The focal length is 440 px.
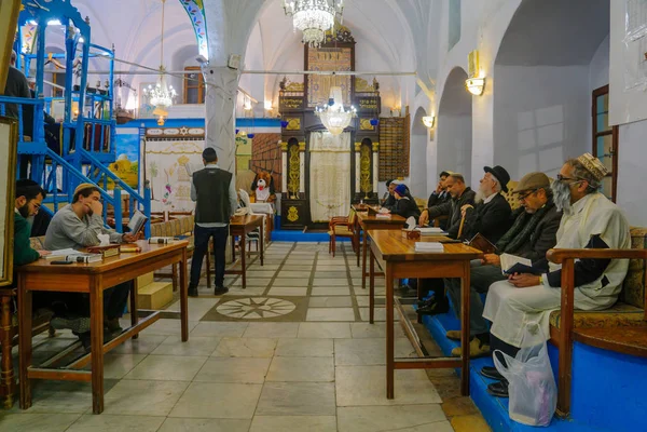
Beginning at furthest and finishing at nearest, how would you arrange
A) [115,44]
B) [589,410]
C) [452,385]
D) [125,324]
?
[115,44] → [125,324] → [452,385] → [589,410]

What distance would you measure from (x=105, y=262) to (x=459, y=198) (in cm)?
353

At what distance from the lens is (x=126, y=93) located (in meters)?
14.3

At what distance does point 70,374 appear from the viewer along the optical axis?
2.54m

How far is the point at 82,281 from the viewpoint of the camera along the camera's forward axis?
8.02ft

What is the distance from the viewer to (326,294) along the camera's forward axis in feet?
17.7

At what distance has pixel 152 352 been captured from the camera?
3.40 m

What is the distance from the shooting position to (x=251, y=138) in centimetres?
1370

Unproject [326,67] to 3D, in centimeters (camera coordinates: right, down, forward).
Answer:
(9, -476, 1406)

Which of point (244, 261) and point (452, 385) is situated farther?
point (244, 261)

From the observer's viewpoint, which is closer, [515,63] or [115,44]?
[515,63]

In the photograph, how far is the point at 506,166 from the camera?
5.35m

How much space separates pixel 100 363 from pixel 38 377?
0.37 m

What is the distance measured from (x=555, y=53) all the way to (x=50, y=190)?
619cm

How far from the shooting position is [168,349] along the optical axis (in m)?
3.48

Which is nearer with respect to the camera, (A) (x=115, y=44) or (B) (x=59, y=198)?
(B) (x=59, y=198)

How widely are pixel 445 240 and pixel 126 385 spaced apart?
2415 mm

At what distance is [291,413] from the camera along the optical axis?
2.47 metres

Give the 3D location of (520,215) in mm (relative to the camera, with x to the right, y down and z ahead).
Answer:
(1494, -4, 3326)

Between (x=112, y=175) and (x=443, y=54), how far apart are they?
5907 millimetres

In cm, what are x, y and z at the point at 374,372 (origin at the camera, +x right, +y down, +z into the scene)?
(36, 108, 304)

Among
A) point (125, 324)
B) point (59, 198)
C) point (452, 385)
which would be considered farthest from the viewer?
point (59, 198)

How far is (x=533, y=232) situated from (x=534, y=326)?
972 mm
